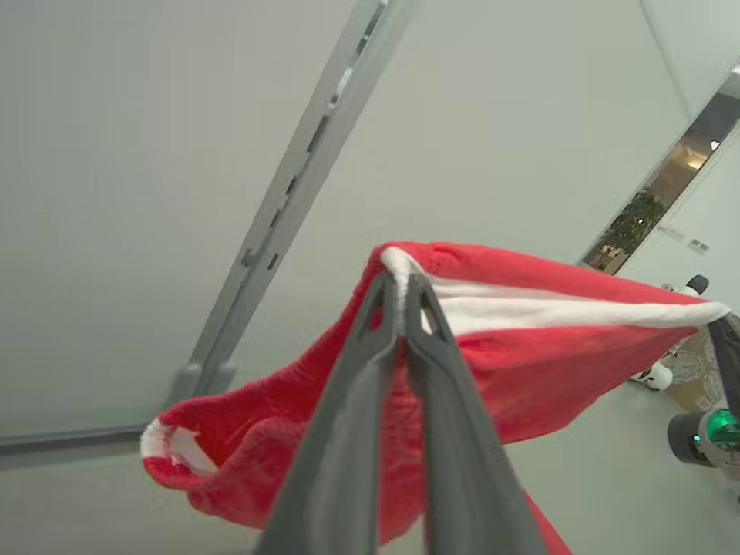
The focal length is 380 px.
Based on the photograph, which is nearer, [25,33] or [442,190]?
[25,33]

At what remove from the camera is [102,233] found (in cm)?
47.2

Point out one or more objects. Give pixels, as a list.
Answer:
- garment [551, 363]

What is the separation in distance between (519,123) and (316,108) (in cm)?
41.1

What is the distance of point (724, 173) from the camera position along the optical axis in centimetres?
314.0

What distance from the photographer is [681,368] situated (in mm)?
2946

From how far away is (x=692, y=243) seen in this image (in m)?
3.240

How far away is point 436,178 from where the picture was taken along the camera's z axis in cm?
68.2

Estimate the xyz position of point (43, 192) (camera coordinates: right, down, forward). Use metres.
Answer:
(-0.360, -0.094, 0.413)

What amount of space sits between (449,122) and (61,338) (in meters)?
0.667

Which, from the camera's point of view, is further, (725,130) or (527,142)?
(725,130)

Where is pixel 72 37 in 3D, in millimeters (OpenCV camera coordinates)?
(-284, -229, 347)

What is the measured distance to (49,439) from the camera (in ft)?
2.000

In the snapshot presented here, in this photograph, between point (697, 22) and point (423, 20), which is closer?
point (423, 20)

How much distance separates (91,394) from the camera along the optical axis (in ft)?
1.981

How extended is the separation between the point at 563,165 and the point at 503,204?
0.173 m

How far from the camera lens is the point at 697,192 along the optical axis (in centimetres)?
327.7

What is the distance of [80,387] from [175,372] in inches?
5.27
